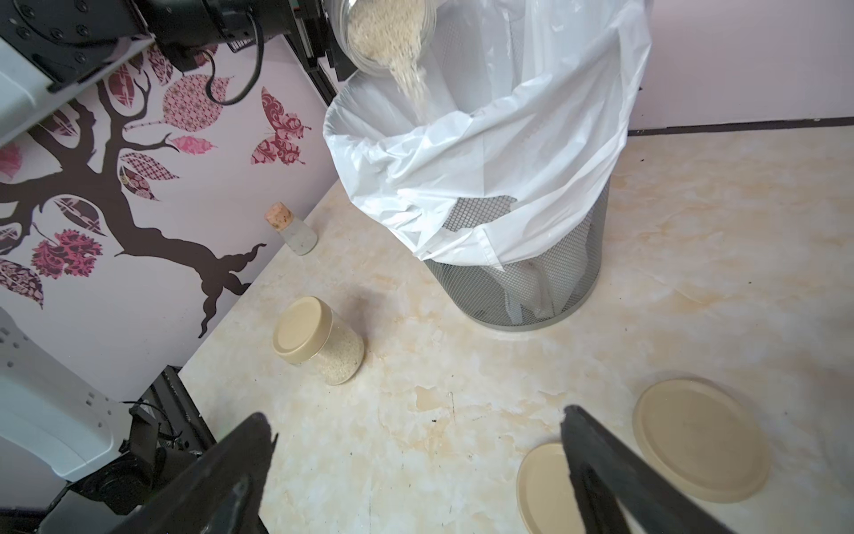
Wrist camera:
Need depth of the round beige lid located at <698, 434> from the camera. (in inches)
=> Approximately 9.9in.
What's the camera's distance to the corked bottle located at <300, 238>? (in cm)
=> Approximately 68.0cm.
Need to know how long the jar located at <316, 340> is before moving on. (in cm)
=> Approximately 12.8cm.
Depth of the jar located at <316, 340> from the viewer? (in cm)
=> Approximately 37.6cm.
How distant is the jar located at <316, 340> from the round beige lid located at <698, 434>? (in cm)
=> Approximately 38.7cm.
